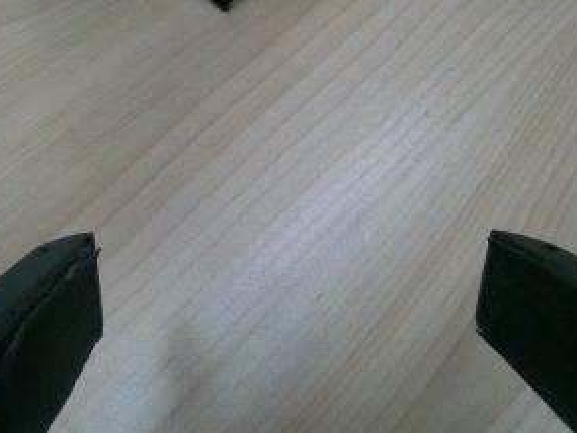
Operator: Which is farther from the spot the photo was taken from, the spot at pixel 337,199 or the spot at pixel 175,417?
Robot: spot at pixel 337,199
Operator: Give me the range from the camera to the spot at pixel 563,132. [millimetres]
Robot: 167
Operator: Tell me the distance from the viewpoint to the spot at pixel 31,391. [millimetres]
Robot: 63
